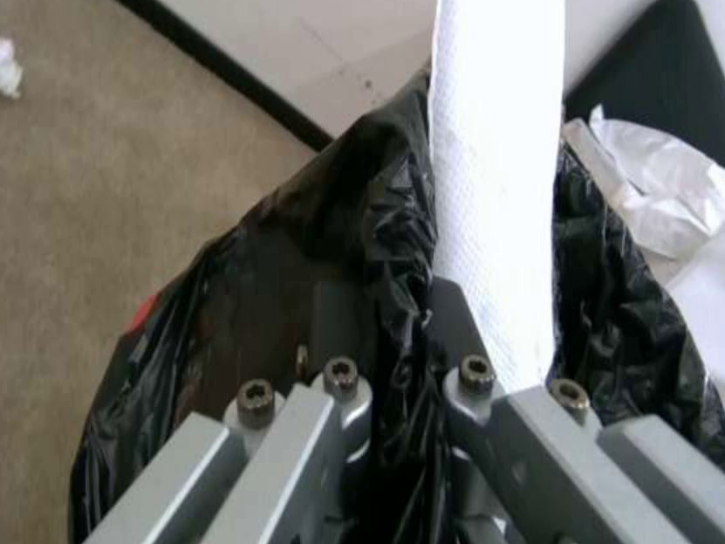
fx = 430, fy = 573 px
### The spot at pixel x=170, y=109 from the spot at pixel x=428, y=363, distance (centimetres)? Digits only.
79.1

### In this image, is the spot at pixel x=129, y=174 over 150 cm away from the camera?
no

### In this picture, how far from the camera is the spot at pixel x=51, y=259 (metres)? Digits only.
0.485

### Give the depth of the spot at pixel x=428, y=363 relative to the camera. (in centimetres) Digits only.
9.9

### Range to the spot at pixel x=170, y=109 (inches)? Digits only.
29.8

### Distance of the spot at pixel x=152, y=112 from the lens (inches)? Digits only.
28.3

